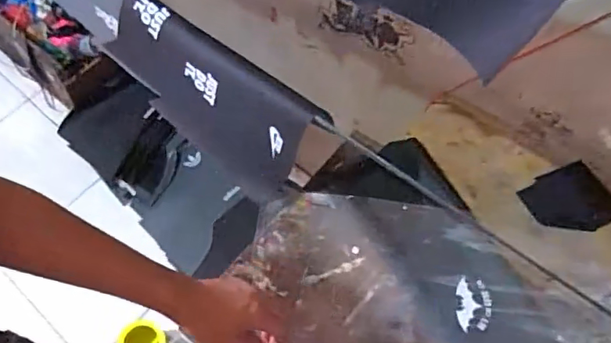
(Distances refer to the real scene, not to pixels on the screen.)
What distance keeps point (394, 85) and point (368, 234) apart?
39.8 centimetres

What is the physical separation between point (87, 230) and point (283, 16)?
78.3 centimetres

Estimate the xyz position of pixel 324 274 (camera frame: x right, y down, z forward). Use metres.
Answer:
(0.024, 0.146, 0.747)

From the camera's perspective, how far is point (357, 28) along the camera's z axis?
1016 millimetres

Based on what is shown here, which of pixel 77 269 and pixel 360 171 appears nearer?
pixel 77 269

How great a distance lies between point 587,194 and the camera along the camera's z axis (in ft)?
2.790

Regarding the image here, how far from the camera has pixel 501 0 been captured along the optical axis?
0.479 m

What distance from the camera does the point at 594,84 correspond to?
2.526 ft

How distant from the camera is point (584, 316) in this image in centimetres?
74.7

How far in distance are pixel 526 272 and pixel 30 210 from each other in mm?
636

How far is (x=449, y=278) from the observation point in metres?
0.746

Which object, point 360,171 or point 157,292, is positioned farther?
point 360,171

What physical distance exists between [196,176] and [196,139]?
0.738 m

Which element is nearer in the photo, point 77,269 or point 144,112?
point 77,269

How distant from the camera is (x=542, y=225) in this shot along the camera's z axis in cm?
81.1

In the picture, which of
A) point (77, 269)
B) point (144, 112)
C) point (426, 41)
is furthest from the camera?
point (144, 112)

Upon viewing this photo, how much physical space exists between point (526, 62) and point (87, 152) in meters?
1.250

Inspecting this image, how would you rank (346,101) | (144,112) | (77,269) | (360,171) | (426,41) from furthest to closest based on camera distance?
(144,112), (346,101), (426,41), (360,171), (77,269)

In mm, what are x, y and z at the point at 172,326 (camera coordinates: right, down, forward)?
(-329, 383, 1255)

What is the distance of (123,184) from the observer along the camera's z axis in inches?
57.60

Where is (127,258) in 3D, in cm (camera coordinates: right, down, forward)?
(-18.2, 8.9, 51.3)

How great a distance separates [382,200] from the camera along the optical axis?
2.621ft

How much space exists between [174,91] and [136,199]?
0.773m
